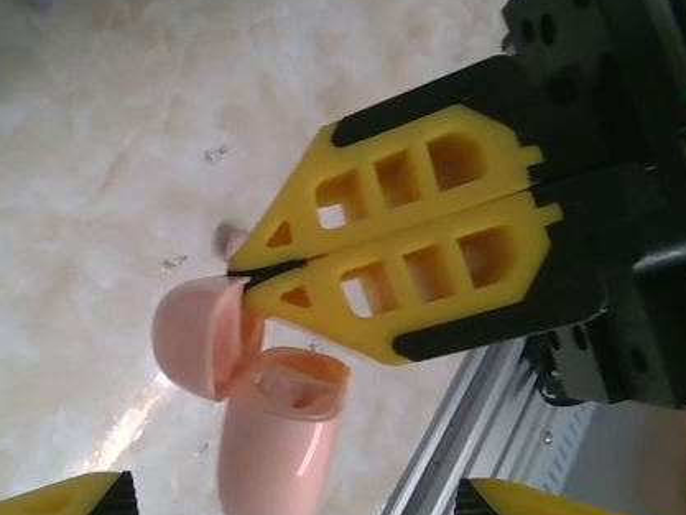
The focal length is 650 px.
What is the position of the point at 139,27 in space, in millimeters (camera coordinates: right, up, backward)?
(-86, 97, -267)

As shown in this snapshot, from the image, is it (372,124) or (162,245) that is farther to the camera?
(162,245)

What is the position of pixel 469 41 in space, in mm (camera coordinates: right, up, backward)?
(82, 141, -434)

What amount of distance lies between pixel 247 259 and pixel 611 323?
0.286 feet

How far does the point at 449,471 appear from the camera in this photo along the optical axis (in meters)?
0.413

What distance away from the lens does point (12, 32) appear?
23.1 cm

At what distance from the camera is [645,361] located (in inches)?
5.99

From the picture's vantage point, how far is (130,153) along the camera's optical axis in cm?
26.4

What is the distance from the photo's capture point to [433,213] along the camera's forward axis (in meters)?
0.126

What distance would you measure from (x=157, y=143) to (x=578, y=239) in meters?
0.201

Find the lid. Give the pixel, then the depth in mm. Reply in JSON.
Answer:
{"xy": [196, 341], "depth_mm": 123}

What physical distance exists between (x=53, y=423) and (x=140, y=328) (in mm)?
51

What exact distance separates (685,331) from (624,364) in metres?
0.018

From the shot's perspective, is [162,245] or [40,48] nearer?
[40,48]

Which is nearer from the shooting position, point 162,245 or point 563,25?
point 563,25

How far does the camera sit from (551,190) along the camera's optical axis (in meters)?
0.121

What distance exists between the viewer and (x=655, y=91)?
121 mm

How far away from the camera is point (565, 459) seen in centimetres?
51.6
